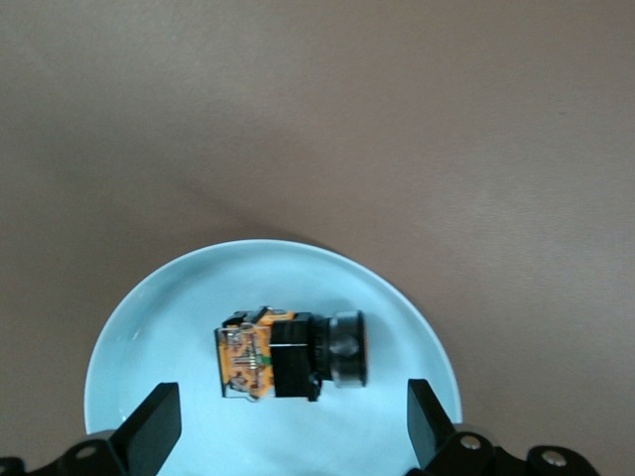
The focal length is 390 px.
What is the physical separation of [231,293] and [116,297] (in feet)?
0.209

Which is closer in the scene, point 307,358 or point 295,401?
point 307,358

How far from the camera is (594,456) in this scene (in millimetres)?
195

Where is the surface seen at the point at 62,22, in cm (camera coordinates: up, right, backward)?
(10.6, -12.4, -18.3)

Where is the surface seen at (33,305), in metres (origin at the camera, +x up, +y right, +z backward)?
(-0.034, -0.155, -0.206)

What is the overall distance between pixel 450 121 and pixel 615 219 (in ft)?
0.295

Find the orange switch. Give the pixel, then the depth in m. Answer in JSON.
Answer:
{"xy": [289, 353], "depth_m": 0.167}

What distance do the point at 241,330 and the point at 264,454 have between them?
0.272 feet

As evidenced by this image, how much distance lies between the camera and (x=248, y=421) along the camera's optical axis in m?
0.205

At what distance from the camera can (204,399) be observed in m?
0.204

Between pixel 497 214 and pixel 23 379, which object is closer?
pixel 497 214

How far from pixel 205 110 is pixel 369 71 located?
0.080m

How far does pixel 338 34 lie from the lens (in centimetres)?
17.5

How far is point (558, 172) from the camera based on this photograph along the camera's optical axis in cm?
17.7

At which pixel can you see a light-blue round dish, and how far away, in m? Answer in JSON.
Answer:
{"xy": [180, 328], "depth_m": 0.199}

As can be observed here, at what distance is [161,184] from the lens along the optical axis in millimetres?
191

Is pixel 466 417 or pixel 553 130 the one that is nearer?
pixel 553 130

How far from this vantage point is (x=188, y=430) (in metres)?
0.207

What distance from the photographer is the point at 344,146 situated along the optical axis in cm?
18.2
